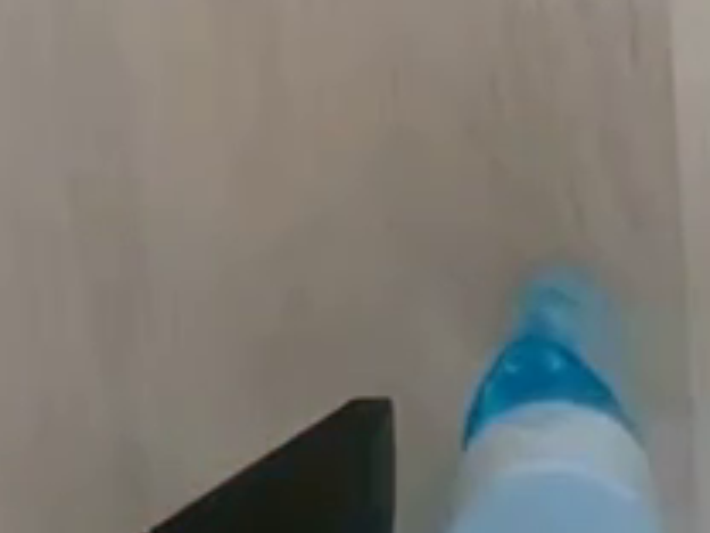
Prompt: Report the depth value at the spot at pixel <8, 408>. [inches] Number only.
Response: 8.4

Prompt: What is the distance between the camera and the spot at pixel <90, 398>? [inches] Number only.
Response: 8.3

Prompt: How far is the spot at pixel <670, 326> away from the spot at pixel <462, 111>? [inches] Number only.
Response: 2.1

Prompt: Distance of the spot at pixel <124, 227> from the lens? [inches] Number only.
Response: 8.0

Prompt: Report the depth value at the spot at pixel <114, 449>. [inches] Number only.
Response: 8.3

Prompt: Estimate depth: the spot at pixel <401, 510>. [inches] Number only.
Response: 8.0

